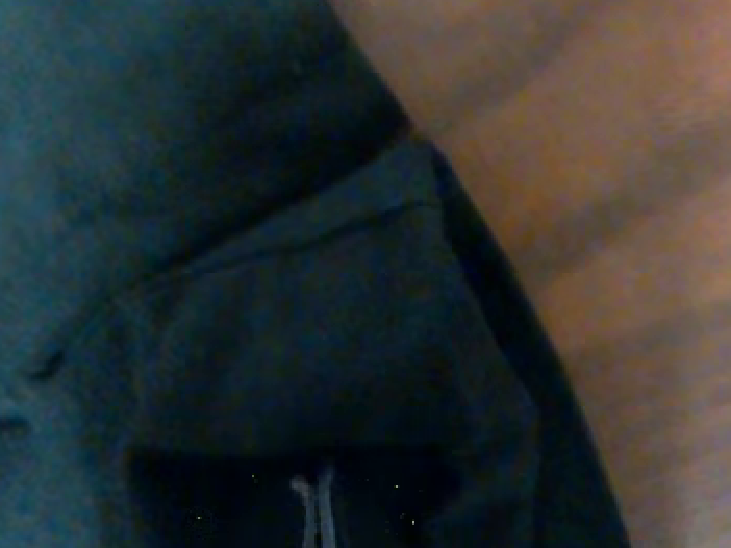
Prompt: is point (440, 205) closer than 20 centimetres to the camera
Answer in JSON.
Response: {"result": true}

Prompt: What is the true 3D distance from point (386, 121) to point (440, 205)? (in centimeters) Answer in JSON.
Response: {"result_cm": 1.4}

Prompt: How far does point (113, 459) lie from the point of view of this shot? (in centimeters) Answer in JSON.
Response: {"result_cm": 10.6}

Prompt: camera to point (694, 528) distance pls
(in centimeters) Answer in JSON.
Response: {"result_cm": 9.4}

